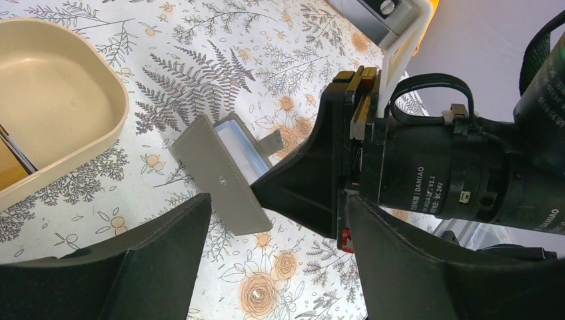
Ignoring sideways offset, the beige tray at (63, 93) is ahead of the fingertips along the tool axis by 11 cm.
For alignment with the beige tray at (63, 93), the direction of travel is left.
